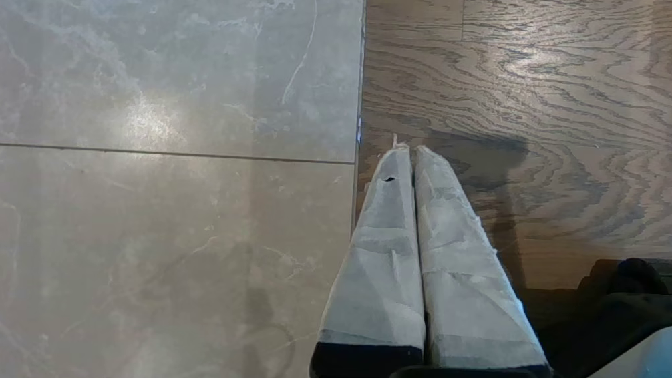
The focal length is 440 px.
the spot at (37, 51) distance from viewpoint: 24in
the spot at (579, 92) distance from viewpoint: 21in
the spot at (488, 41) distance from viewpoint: 21in
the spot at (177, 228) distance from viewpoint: 24in
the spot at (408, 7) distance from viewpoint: 22in
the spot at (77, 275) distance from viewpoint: 25in
